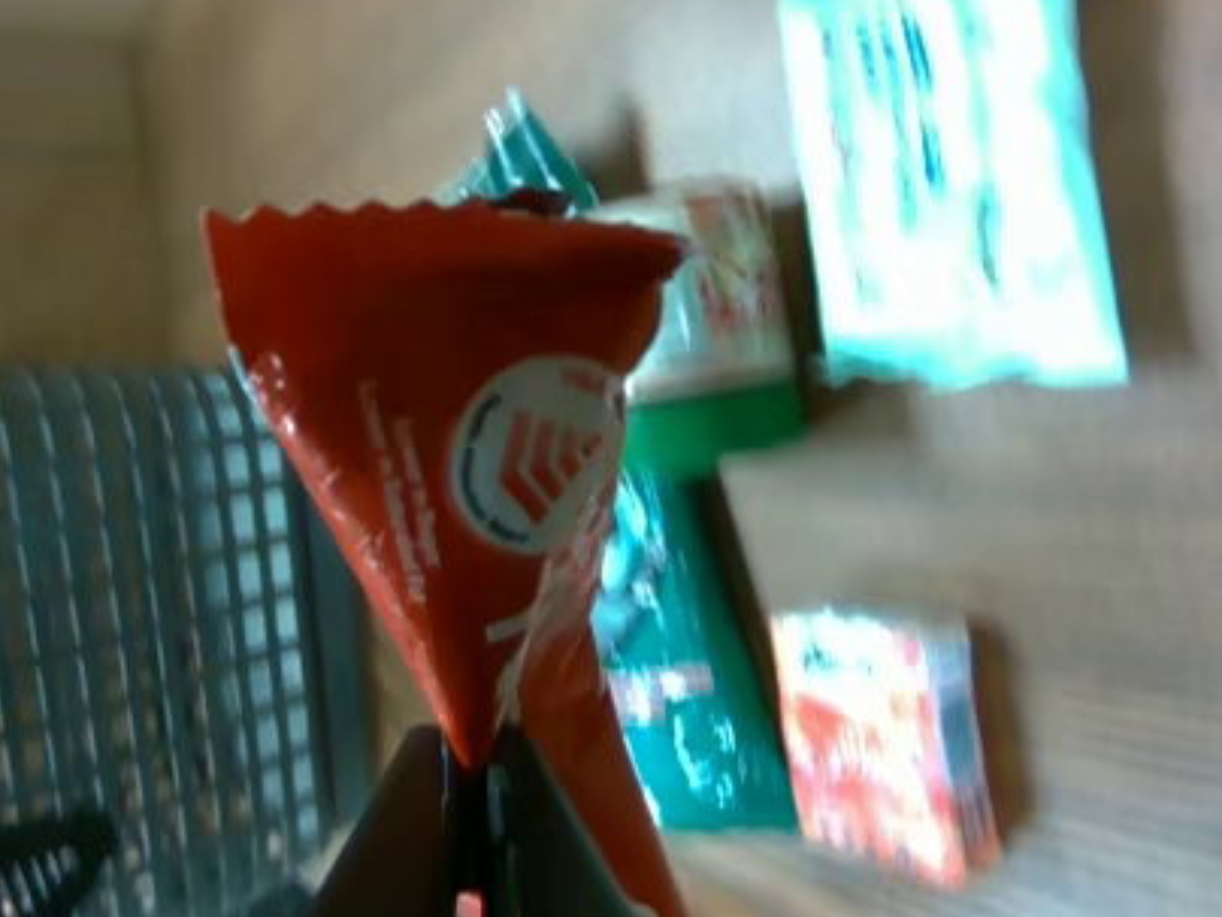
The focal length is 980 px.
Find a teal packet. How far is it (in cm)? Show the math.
Location: (927, 19)
Edges: (800, 156), (1085, 121)
Span in the image = √((1085 − 800)² + (156 − 121)²) = 287 px
True span ≈ 7.1 cm
Distance from the camera = focal length × true span ÷ span in the image = 980 × 7.1 ÷ 287 = 24.2 cm
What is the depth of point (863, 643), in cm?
28.9
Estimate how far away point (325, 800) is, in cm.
65.4
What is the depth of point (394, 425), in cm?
8.3
